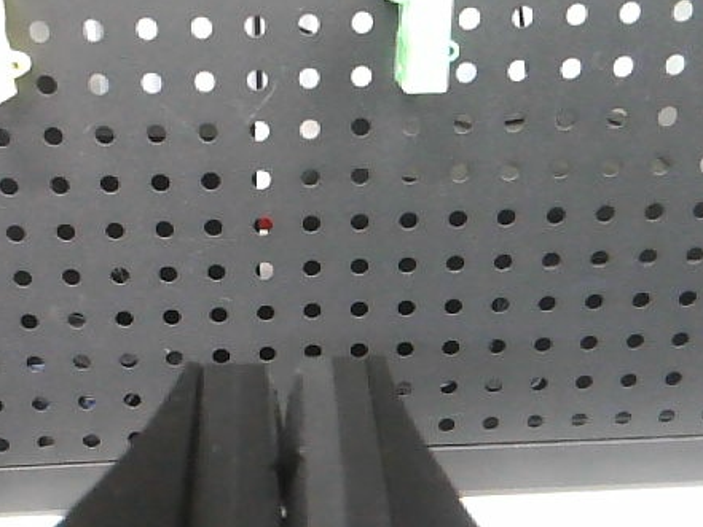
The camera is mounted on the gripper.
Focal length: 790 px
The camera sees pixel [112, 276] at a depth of 10.1 inches.
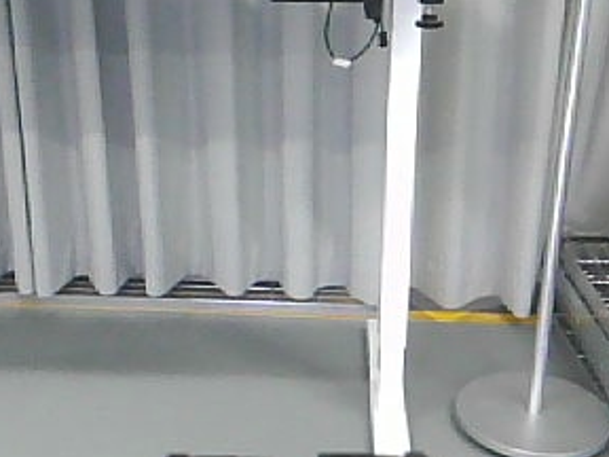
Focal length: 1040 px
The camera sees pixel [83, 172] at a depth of 86.3 inches.
